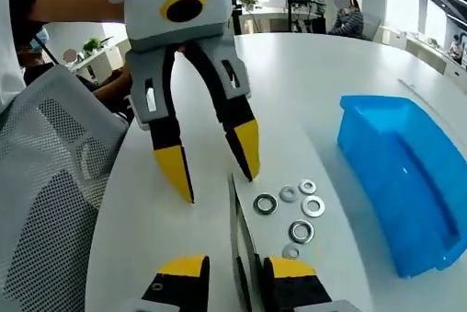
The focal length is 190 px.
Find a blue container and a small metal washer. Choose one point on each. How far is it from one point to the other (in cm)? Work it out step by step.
Blue container: pixel (404, 179), depth ≈ 9.5 cm
Small metal washer: pixel (265, 197), depth ≈ 15.6 cm
Gap across the image ≈ 9.1 cm
Depth gap = 15.6 − 9.5 = 6.1 cm
Distance = √(gap across the image² + depth gap²) = √(9.1² + 6.1²) = 11.0 cm
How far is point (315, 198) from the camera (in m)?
0.149
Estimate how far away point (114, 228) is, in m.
0.147
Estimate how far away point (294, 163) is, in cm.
17.6
